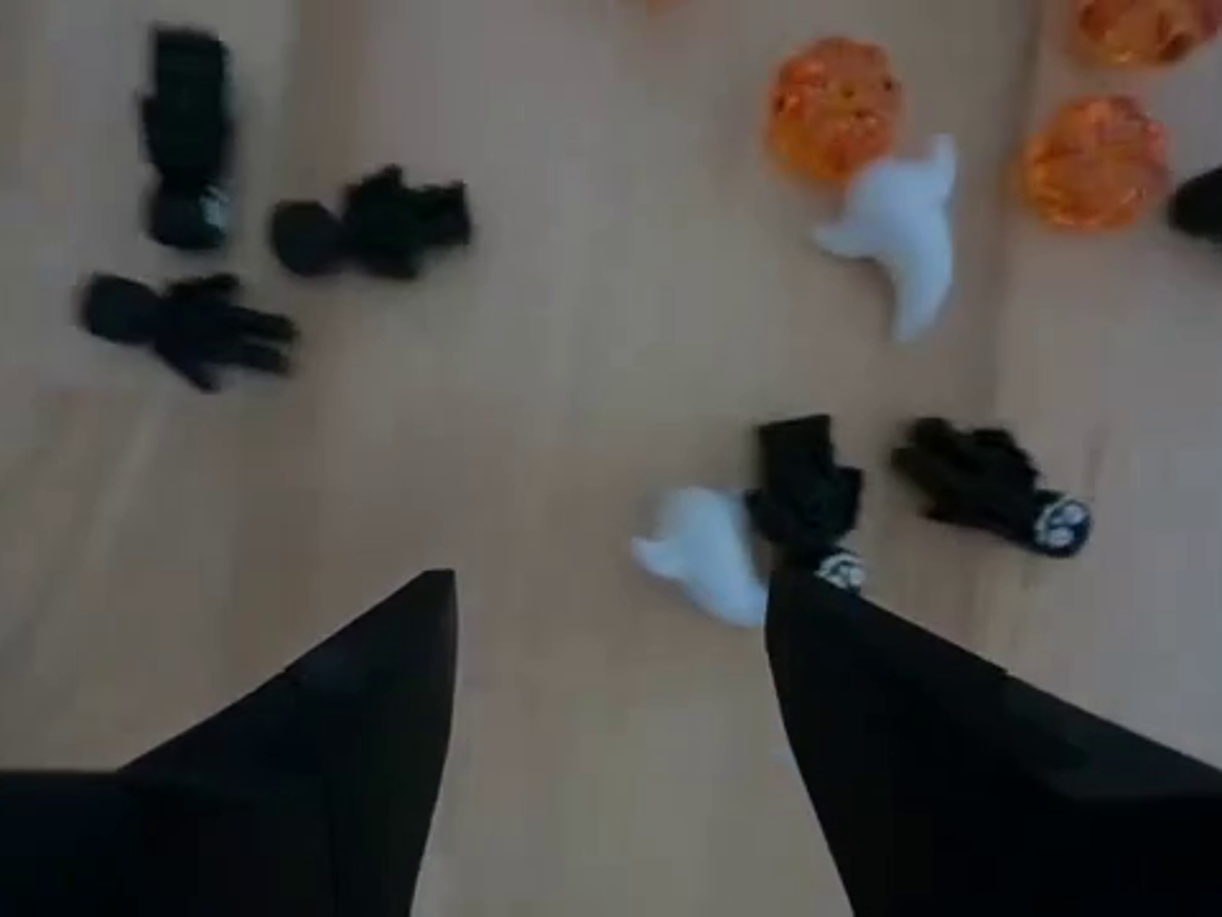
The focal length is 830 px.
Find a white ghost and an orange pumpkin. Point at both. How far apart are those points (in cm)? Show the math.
White ghost: pixel (889, 230), depth ≈ 14.8 cm
Orange pumpkin: pixel (838, 90), depth ≈ 14.8 cm
Difference across the image ≈ 2.7 cm
Depth difference = 14.8 - 14.8 = 0.0 cm
Straight-line distance = √(difference across the image² + depth difference²) = √(2.7² + 0.0²) = 2.7 cm
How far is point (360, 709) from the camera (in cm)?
6.9
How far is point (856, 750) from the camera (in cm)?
8.2
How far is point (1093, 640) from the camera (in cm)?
15.8
